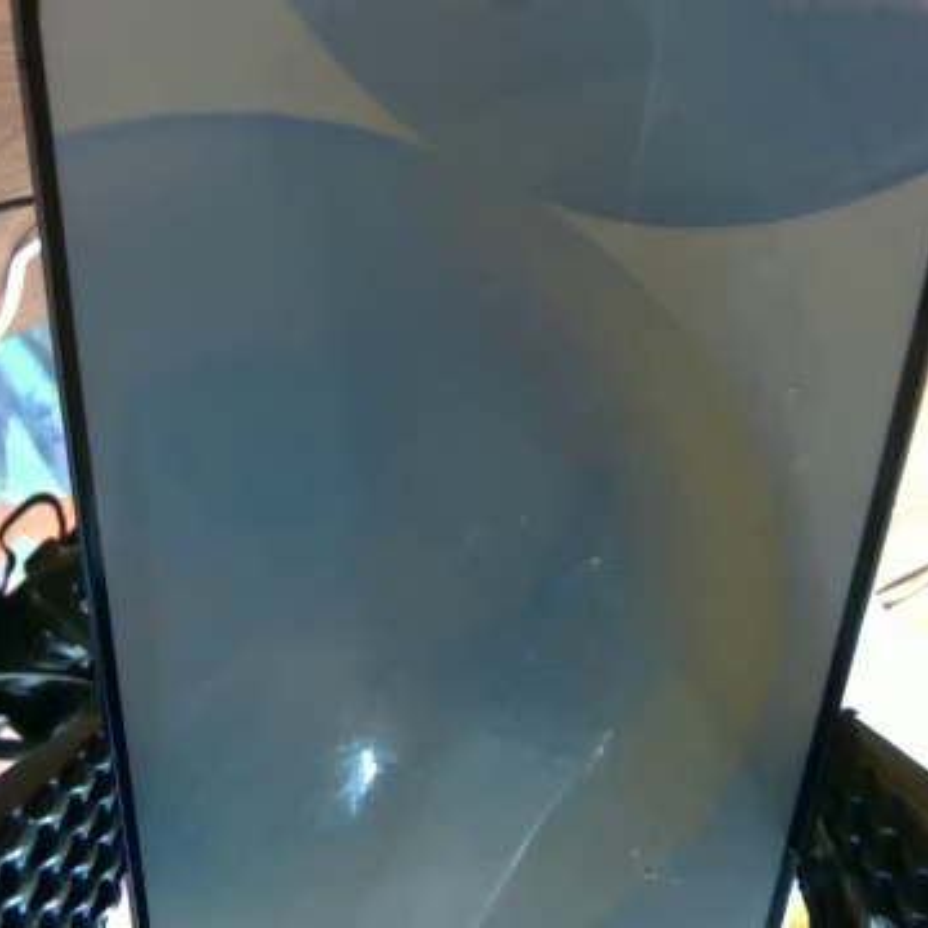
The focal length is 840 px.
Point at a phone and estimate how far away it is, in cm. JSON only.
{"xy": [498, 256], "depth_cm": 6.9}
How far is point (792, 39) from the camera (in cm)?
6.2
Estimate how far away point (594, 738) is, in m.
0.08
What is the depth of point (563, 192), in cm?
6.6
